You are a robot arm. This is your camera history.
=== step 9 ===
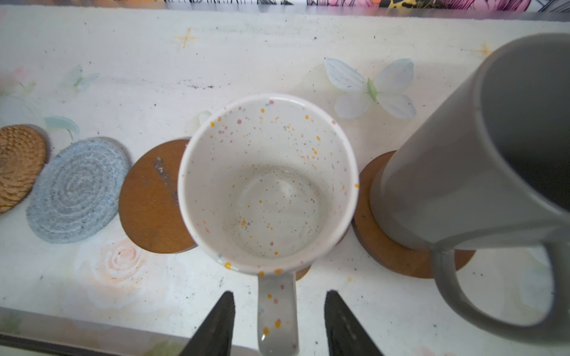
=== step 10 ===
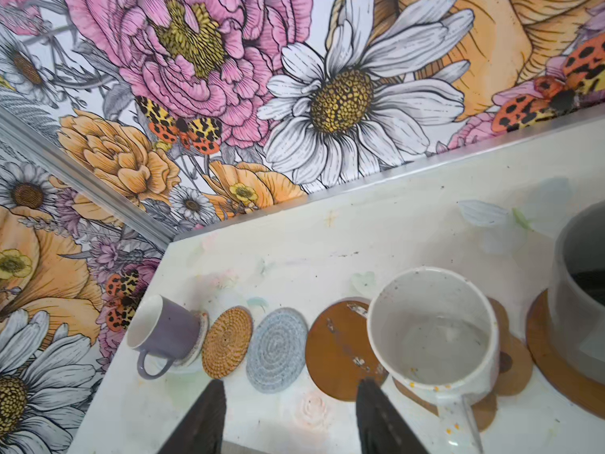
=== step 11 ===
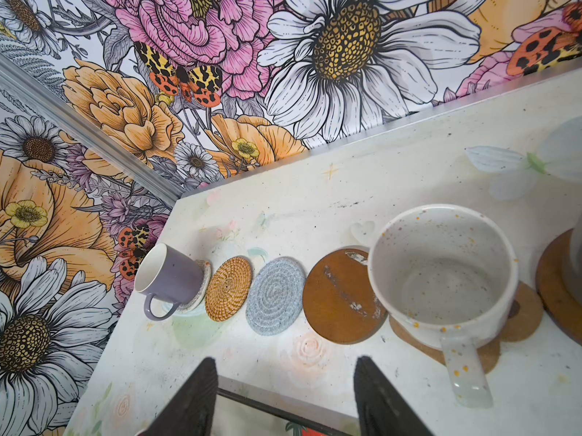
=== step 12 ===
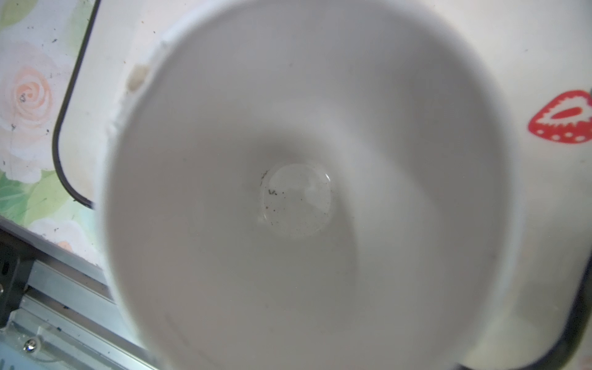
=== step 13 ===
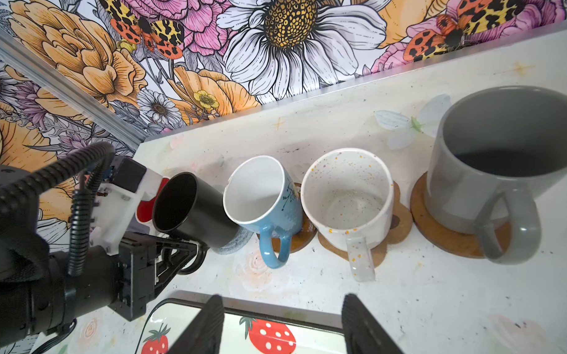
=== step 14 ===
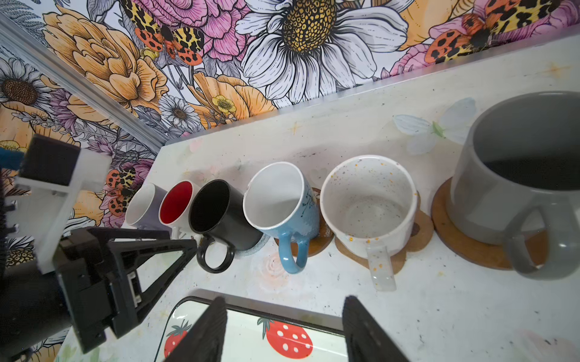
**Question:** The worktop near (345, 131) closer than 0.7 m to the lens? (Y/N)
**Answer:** Y

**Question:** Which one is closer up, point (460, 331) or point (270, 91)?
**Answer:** point (460, 331)

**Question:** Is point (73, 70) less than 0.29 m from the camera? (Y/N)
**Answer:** N

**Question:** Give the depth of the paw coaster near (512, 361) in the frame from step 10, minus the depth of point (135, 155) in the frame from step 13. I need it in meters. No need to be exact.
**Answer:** -0.43

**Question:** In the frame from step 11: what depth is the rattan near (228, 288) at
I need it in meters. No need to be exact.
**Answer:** 0.42

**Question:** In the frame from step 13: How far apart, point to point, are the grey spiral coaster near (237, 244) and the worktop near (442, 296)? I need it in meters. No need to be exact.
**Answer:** 0.28

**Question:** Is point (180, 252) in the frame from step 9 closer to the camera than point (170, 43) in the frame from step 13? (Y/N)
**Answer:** Y

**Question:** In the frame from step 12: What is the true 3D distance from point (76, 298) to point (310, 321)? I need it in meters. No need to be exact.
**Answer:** 0.21

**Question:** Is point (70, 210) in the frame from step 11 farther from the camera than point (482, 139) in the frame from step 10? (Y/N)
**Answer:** Y

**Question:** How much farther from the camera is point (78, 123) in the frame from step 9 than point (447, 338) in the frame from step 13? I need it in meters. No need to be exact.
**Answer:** 0.04

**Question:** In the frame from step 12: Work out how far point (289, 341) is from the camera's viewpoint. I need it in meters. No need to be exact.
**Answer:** 0.07

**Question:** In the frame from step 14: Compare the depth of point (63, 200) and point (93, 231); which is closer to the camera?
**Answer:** point (63, 200)

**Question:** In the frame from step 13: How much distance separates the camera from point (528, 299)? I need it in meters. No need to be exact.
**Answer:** 0.19

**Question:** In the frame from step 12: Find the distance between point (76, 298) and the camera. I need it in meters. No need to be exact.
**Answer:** 0.17

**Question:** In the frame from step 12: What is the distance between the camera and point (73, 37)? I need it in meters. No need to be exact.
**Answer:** 0.17

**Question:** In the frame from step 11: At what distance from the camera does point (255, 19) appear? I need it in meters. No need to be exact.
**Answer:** 0.36

